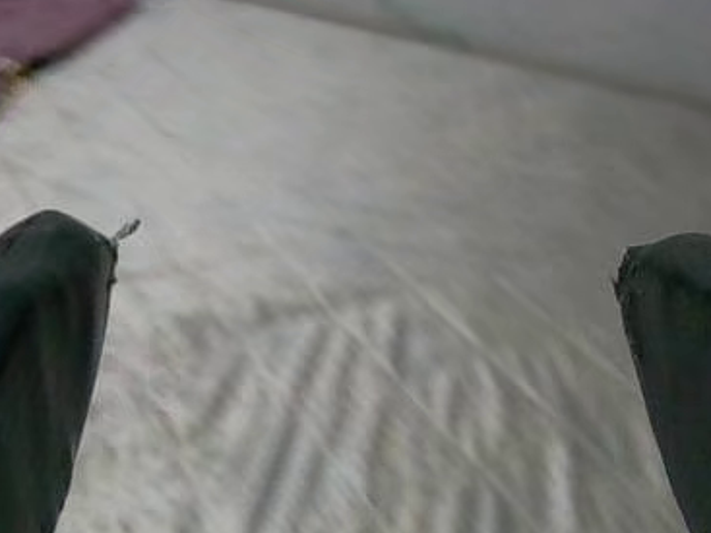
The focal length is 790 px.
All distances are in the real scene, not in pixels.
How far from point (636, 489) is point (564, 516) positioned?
7.0cm

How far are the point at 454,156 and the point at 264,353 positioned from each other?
1.494 feet

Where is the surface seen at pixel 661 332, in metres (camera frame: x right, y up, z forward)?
(0.036, -0.008, 0.095)

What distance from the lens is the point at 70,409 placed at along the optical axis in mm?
86

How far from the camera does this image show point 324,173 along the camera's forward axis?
0.888 m

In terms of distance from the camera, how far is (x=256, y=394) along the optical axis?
593 mm

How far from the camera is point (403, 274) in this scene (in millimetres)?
759

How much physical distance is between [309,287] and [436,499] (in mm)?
236

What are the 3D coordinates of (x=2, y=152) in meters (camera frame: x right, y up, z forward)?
(-0.373, 0.121, 0.803)

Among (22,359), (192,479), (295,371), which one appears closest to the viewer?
(22,359)

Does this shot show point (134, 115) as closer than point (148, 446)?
No

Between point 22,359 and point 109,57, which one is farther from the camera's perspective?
point 109,57

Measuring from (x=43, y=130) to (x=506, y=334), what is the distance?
546mm

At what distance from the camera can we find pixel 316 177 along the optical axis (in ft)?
2.876

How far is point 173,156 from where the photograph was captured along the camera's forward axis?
0.859 m

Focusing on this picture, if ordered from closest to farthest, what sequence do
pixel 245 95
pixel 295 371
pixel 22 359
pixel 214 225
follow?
1. pixel 22 359
2. pixel 295 371
3. pixel 214 225
4. pixel 245 95

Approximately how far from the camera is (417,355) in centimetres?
66.6

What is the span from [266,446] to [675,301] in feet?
1.606

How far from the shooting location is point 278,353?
0.634 meters

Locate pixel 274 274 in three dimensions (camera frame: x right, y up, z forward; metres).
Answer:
(-0.075, -0.007, 0.720)

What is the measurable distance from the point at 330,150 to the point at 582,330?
1.199 ft

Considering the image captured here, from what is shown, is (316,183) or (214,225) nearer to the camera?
(214,225)

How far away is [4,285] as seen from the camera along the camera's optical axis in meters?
0.072
